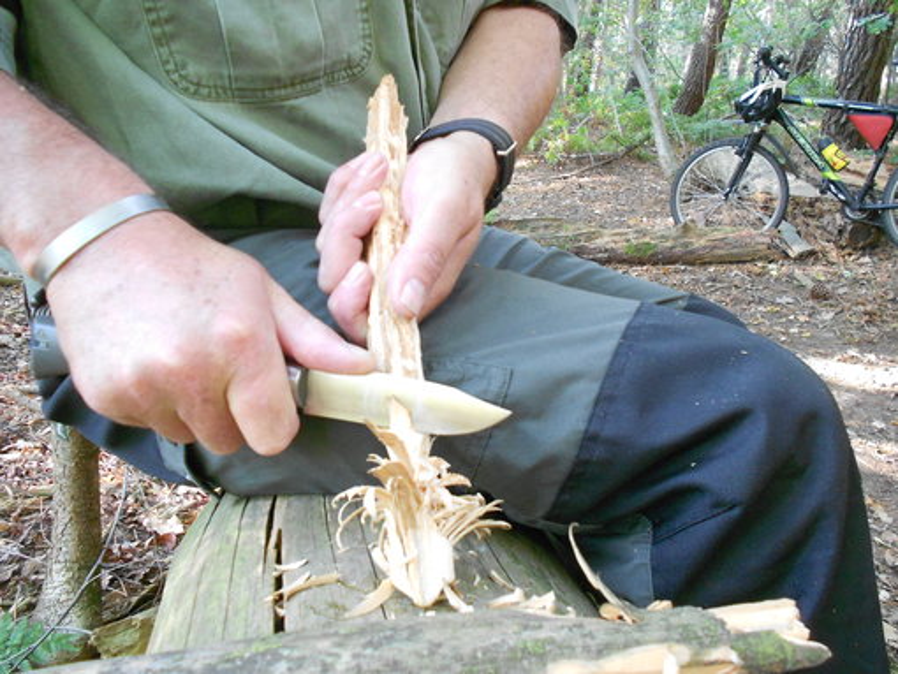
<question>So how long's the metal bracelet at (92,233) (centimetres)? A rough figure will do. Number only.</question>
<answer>7</answer>
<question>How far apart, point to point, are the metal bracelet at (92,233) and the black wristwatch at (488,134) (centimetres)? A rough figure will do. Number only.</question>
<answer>26</answer>
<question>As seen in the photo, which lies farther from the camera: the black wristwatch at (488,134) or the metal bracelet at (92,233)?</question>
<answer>black wristwatch</answer>
